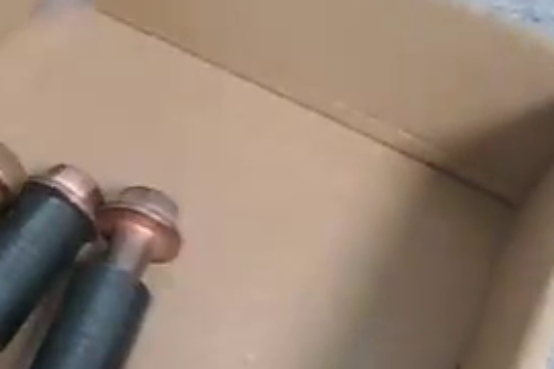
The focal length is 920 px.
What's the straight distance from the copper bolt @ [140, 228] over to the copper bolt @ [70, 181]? 0.7 in
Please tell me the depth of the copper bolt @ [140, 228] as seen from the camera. 8.1 in
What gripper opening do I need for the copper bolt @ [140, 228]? 0.6 in
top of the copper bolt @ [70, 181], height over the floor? 0.8 in
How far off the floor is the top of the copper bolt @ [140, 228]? 0.8 in
